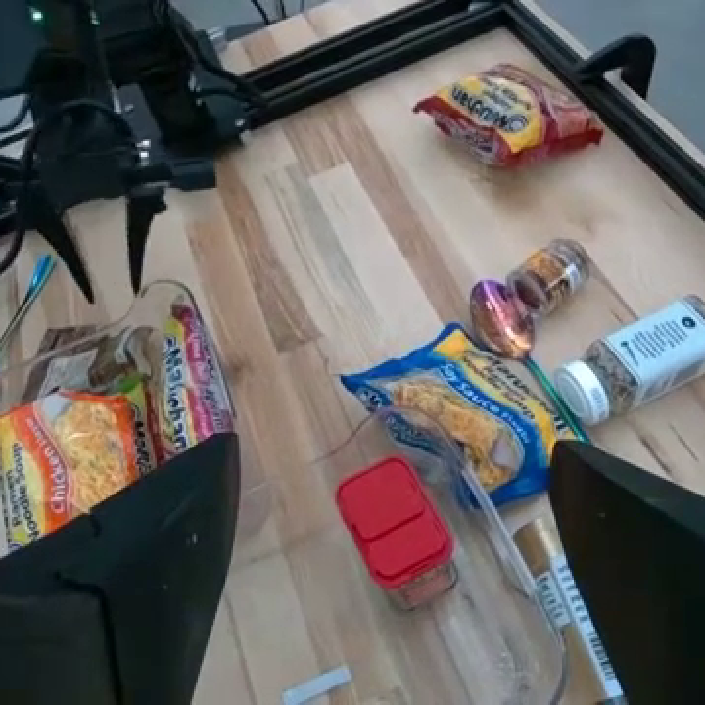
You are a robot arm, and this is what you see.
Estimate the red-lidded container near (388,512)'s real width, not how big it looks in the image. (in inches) Roughly 1.8 in.
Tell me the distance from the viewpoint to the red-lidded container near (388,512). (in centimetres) The camera is 35.1 cm from the red-lidded container near (388,512).
